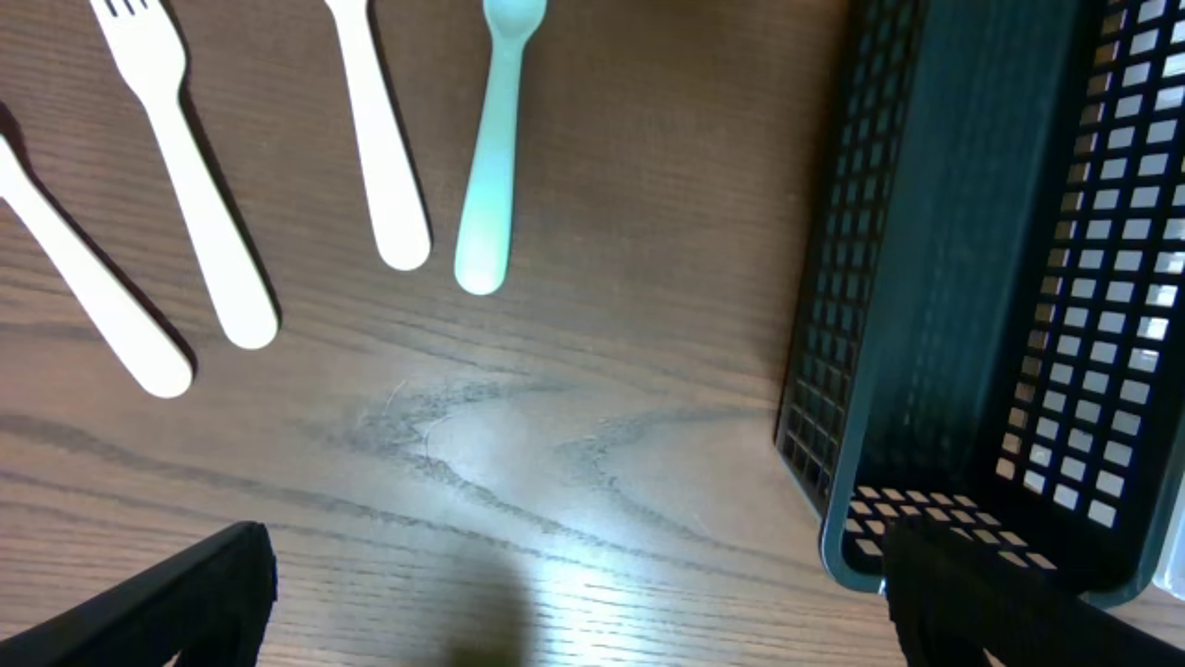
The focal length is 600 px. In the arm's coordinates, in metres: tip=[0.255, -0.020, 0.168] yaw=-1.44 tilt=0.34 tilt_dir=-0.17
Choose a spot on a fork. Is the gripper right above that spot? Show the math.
Fork: at (137, 26)
Where the gripper would land: (554, 355)
Gap right in the picture ≈ -0.165 m
Gap up in the picture ≈ 0.134 m
Picture right, in the arm's axes = (cos(yaw), sin(yaw)) = (cos(-1.44), sin(-1.44)) = (0.130, -0.991)
Picture up, in the arm's axes = (-sin(yaw), cos(yaw)) = (0.991, 0.130)
Move = gap right · picture right + gap up · picture up = -0.165 · (0.130, -0.991) + 0.134 · (0.991, 0.130) = (0.111, 0.181) m
Target = tip + move = (0.255, -0.020) + (0.111, 0.181) = (0.366, 0.161) m
Distance to move = √(0.111² + 0.181²) = 0.212 m
Lined up (within 0.02 m)? 0.212 ≥ 0.02, so no
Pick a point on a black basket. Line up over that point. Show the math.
Black basket: at (982, 404)
Where the gripper would land: (554, 355)
Gap right in the picture ≈ 0.207 m
Gap up in the picture ≈ -0.025 m
Picture right, in the arm's axes = (cos(yaw), sin(yaw)) = (cos(-1.44), sin(-1.44)) = (0.130, -0.991)
Picture up, in the arm's axes = (-sin(yaw), cos(yaw)) = (0.991, 0.130)
Move = gap right · picture right + gap up · picture up = 0.207 · (0.130, -0.991) + (-0.025) · (0.991, 0.130) = (0.002, -0.208) m
Target = tip + move = (0.255, -0.020) + (0.002, -0.208) = (0.257, -0.228) m
Distance to move = √(0.002² + (-0.208)²) = 0.208 m
Lined up to begin with (within 0.02 m)? 0.208 ≥ 0.02, so no
